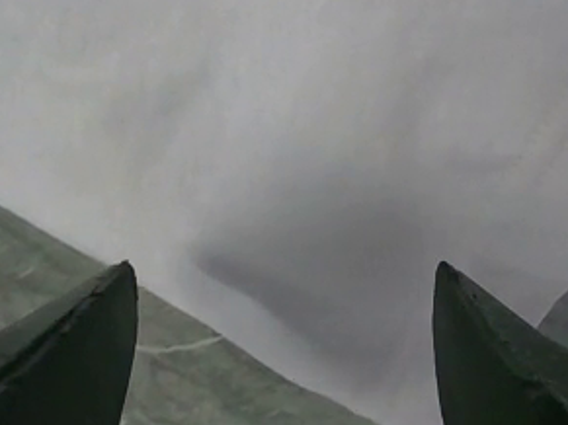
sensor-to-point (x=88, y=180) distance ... 0.176 meters
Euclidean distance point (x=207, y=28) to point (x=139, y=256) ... 0.061 meters
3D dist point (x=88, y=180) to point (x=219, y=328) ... 0.048 meters
